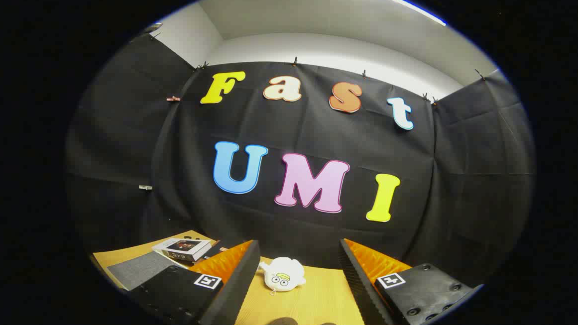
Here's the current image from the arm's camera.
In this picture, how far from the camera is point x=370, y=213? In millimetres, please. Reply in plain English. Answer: Point x=370, y=213 has a depth from the camera of 788 mm.
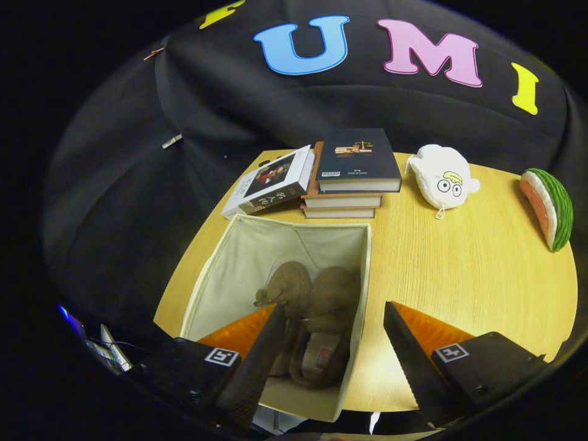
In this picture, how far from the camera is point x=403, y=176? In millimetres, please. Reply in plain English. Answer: Point x=403, y=176 has a depth from the camera of 501 mm.
